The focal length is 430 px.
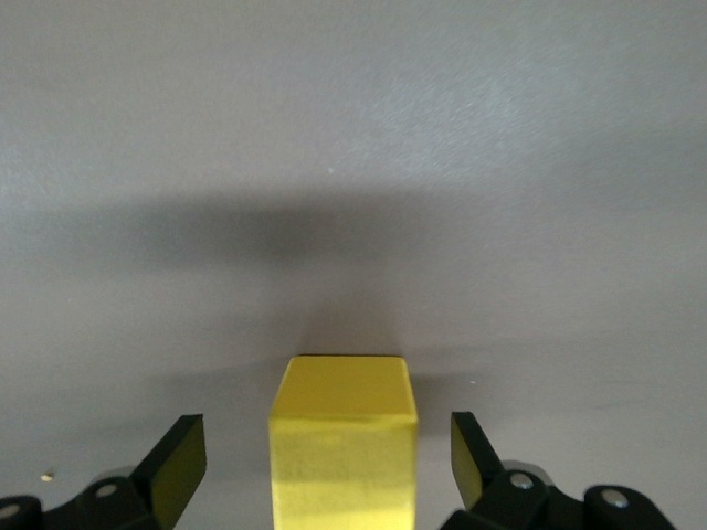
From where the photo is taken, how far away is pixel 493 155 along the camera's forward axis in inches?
6.46

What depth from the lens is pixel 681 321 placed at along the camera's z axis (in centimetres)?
17.6

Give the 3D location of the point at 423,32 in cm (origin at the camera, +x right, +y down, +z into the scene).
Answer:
(2.5, -8.6, 15.5)

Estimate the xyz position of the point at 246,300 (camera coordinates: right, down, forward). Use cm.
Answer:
(-4.6, 1.4, 18.0)

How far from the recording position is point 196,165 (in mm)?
168

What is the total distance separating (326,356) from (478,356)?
65mm

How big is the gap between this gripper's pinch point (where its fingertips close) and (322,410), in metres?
0.024

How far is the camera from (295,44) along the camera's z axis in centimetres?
15.8

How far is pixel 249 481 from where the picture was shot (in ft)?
0.654

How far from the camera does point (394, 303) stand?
0.178 meters

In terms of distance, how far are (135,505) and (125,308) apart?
0.343 ft

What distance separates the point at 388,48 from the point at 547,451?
0.183m

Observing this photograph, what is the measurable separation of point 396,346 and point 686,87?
0.147m

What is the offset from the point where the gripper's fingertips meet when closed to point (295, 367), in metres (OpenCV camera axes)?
(-0.014, -0.019, 0.010)

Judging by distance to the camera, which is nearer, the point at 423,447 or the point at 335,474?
the point at 335,474

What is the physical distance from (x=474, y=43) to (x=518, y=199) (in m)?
0.060

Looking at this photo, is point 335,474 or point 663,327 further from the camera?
point 663,327

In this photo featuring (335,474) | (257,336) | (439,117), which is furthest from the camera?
(257,336)

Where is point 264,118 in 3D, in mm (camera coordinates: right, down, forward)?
(-35, -57, 164)

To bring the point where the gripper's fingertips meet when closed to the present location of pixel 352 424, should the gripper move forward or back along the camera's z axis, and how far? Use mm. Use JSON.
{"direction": "back", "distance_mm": 25}

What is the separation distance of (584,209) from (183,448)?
16.8 cm

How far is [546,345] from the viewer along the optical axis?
180 millimetres

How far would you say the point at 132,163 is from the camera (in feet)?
0.555

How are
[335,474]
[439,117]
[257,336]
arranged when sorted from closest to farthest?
[335,474] → [439,117] → [257,336]

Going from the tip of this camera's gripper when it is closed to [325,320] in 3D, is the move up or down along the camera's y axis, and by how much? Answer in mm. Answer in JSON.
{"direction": "up", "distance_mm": 37}

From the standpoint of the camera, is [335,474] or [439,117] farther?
[439,117]

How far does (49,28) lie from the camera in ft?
0.522
